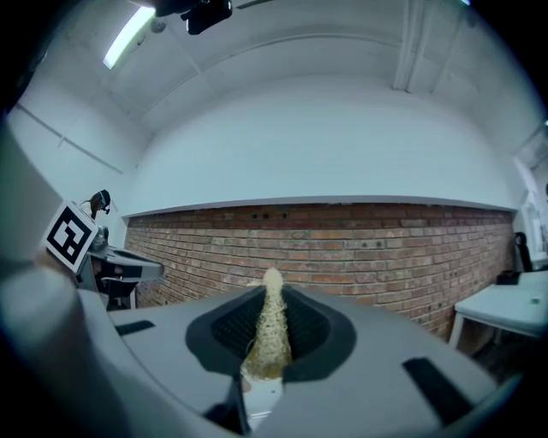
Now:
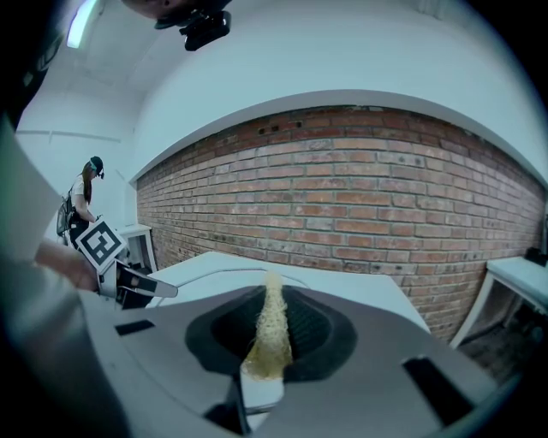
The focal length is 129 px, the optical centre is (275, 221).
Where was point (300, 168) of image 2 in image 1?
[284, 252]
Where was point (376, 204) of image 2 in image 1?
[342, 283]
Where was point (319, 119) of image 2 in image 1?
[301, 212]
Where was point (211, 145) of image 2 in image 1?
[210, 216]
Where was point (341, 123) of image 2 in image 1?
[317, 217]
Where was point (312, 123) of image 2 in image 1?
[294, 215]
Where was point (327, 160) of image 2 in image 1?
[305, 248]
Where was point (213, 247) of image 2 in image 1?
hidden
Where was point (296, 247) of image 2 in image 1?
hidden
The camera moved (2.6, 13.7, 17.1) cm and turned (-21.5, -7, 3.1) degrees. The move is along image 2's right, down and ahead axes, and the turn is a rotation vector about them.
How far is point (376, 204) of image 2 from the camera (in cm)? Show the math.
Match in image 1: (342, 283)
Lens distortion: too large to triangulate
Depth ≈ 44.3 cm
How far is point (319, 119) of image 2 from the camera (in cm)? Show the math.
Match in image 1: (301, 212)
Lens distortion: too large to triangulate
Depth ≈ 48.1 cm
